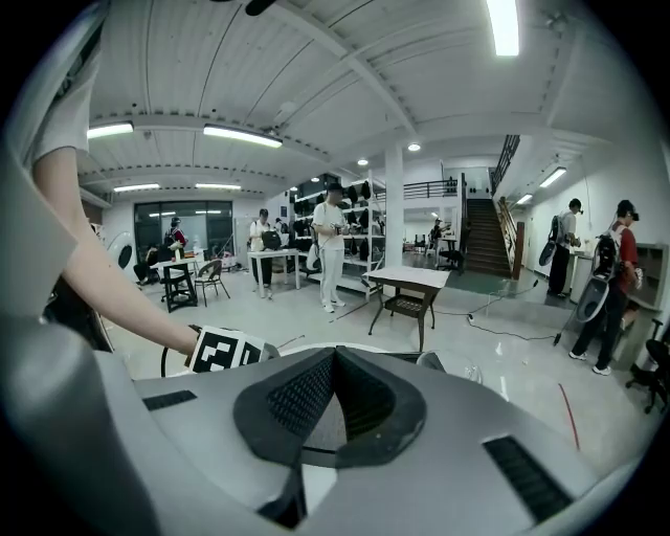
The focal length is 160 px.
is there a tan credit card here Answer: no
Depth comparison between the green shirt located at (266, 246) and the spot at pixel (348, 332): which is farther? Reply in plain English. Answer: No green shirt in view, so I can't say.
Which one is farther, camera-wise: the spot at pixel (345, 140) or the spot at pixel (408, 137)? Reply in plain English. Answer: From the camera's viewpoint, the farther of the spot at pixel (345, 140) and the spot at pixel (408, 137) is the spot at pixel (345, 140).
For this image, determine the depth of the spot at pixel (399, 186). Reply in plain English. Answer: Measured from the camera, the spot at pixel (399, 186) is 7.4 feet away.
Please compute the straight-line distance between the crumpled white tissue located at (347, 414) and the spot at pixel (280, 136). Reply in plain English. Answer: No crumpled white tissue in view, so I can't say.
Give a pixel on the hall, and its distance along the optical axis in feet. Answer: (333, 242), 6.2 feet
